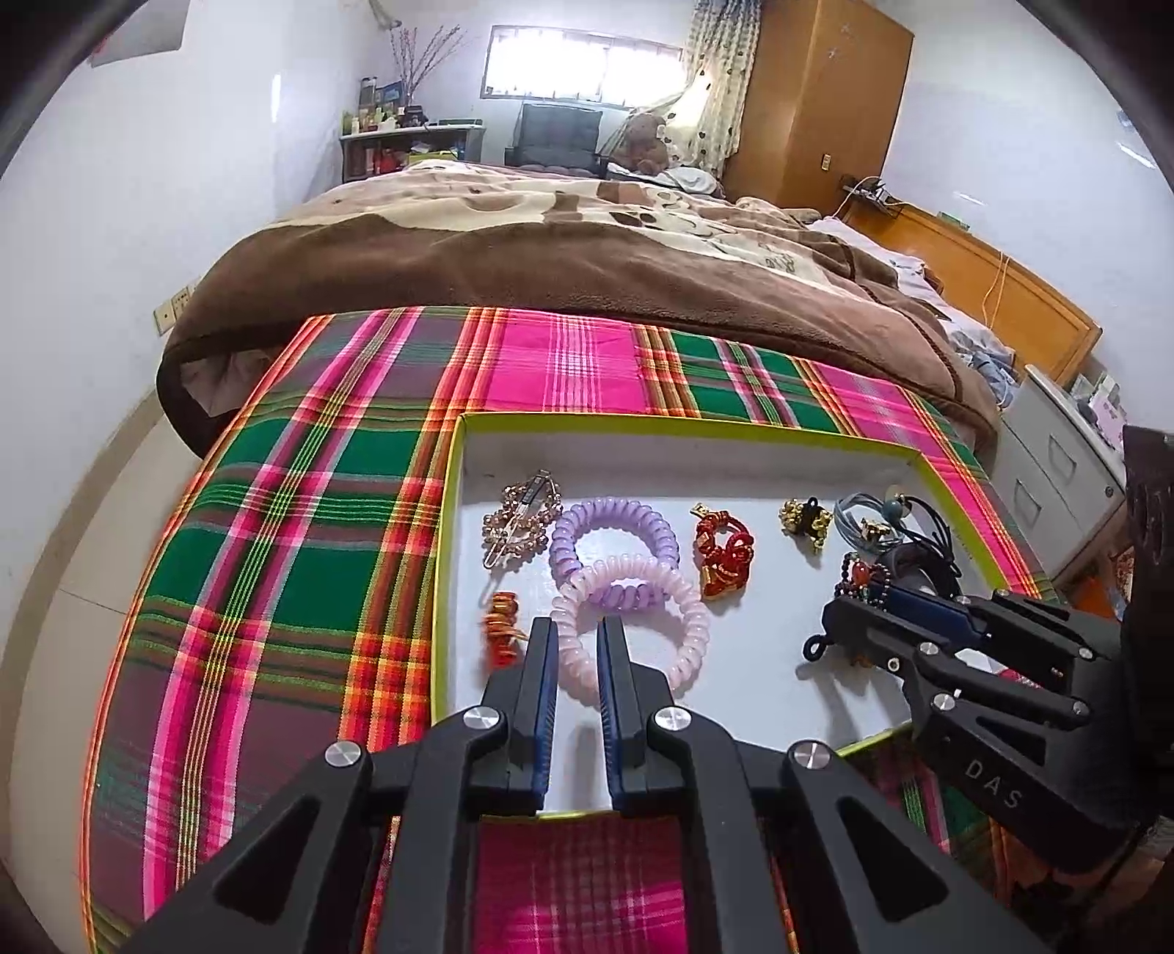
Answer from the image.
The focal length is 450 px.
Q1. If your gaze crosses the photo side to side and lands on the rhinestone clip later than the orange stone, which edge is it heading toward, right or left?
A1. left

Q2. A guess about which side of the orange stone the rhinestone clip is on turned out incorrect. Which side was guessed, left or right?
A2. right

